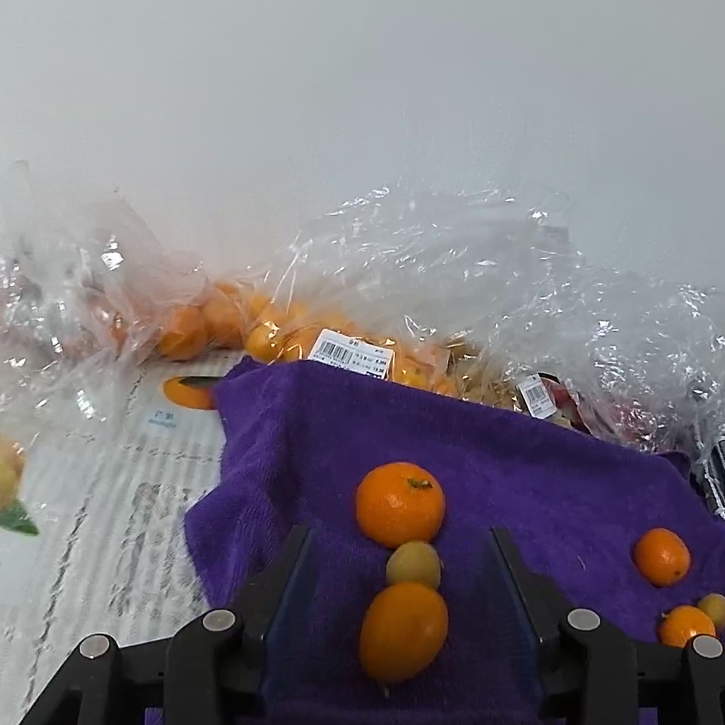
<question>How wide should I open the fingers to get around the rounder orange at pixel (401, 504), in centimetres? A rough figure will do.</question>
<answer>4 cm</answer>
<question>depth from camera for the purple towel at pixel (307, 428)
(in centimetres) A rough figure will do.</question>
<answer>24 cm</answer>
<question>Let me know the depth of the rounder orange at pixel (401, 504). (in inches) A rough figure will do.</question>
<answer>8 in</answer>
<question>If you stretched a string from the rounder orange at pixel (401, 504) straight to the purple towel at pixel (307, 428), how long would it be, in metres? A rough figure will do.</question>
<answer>0.08 m</answer>
